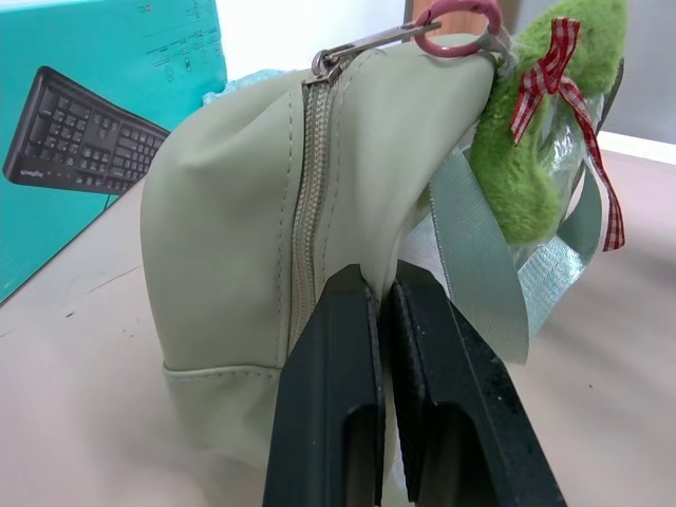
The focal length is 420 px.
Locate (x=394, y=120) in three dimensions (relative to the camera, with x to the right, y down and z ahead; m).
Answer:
(0.012, -0.029, 0.091)

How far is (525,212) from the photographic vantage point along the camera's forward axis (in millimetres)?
122

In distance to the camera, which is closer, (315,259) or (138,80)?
(315,259)

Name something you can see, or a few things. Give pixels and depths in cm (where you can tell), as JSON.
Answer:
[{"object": "pink ring", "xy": [456, 23]}, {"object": "checked red cord", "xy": [555, 79]}, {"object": "zipper", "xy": [307, 202], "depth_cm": 10.7}]

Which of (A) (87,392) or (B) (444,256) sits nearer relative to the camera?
(B) (444,256)

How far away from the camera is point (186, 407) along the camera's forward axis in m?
0.135

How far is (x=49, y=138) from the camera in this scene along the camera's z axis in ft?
0.984

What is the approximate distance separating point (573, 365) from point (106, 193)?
1.240 ft

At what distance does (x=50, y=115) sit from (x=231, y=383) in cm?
28.5

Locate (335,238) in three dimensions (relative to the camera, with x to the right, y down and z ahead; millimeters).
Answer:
(-1, -4, 106)

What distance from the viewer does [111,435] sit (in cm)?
19.3

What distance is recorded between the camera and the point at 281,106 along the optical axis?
104mm

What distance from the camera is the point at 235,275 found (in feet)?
0.370

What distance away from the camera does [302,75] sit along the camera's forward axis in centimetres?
10.8

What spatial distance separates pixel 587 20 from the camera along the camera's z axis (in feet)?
0.387

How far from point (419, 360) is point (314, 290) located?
54mm

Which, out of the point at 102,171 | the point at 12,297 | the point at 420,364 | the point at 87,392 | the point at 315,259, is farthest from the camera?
the point at 102,171
